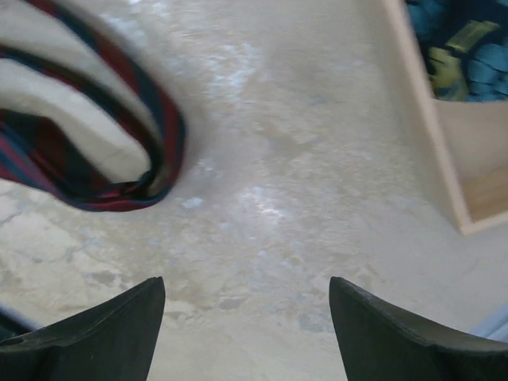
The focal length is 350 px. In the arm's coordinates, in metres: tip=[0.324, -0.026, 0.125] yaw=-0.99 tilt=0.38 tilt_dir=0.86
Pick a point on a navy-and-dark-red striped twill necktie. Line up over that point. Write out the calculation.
Navy-and-dark-red striped twill necktie: pixel (13, 144)
Going straight down, the gripper lands at: (261, 185)
Gap right in the image ≈ -0.171 m
Gap up in the image ≈ 0.033 m
Image right, in the arm's axes = (cos(yaw), sin(yaw)) = (cos(-0.99), sin(-0.99)) = (0.549, -0.836)
Image up, in the arm's axes = (-sin(yaw), cos(yaw)) = (0.836, 0.549)
Move = gap right × image right + gap up × image up = -0.171 × (0.549, -0.836) + 0.033 × (0.836, 0.549) = (-0.066, 0.161) m
New position = tip + move = (0.324, -0.026) + (-0.066, 0.161) = (0.258, 0.135) m
Distance to move = √((-0.066)² + 0.161²) = 0.174 m
Lined up before the move (within 0.02 m)? 0.174 ≥ 0.02, so no
